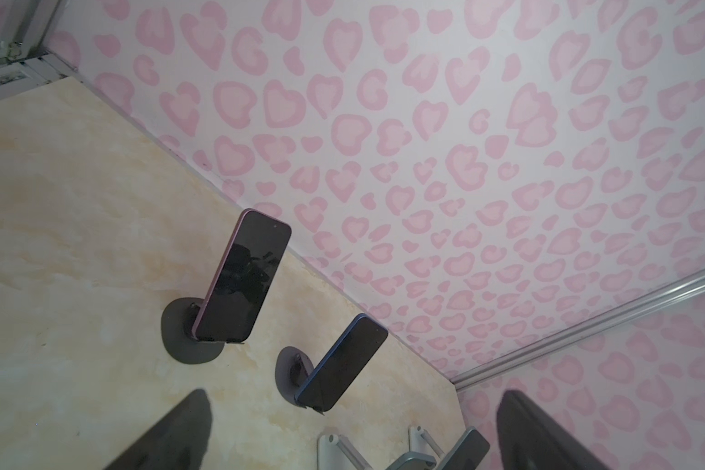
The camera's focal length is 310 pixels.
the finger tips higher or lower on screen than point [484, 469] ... higher
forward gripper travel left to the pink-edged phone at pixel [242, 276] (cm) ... 23.5
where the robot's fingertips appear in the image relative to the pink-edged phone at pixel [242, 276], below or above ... below
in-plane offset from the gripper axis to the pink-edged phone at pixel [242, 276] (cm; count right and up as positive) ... (-12.4, -11.2)
